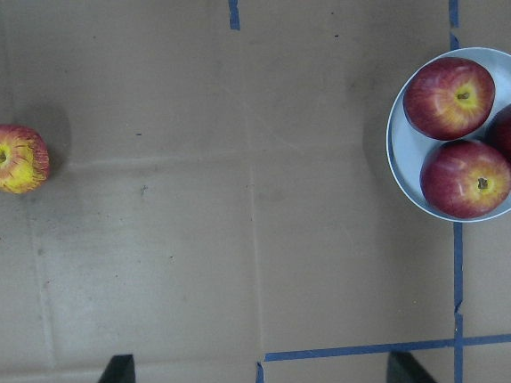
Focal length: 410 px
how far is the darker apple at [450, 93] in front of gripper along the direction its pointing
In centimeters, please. 23.9 cm along the approach axis.
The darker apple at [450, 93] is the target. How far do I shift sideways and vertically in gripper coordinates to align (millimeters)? Move 192 mm to the right and 146 mm up.
